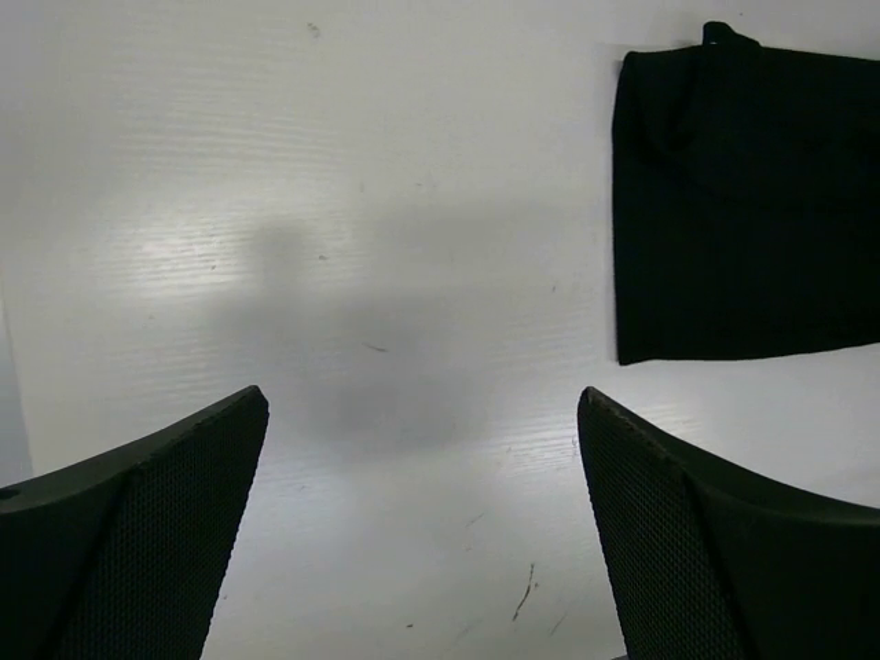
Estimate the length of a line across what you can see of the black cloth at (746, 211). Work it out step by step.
True size ≈ 21.1 cm
Opposite edges: (746, 37), (746, 358)
Apparent size = 358 − 37 = 321 px
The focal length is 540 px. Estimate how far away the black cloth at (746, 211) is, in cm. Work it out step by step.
Depth = focal length × true size ÷ apparent size = 540 × 21.1 ÷ 321 = 35.5 cm
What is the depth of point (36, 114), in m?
0.245
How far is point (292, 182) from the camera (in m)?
0.281
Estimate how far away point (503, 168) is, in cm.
31.3
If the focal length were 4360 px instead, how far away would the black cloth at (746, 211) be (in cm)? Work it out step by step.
Depth = focal length × true size ÷ apparent size = 4360 × 21.1 ÷ 321 = 286.6 cm
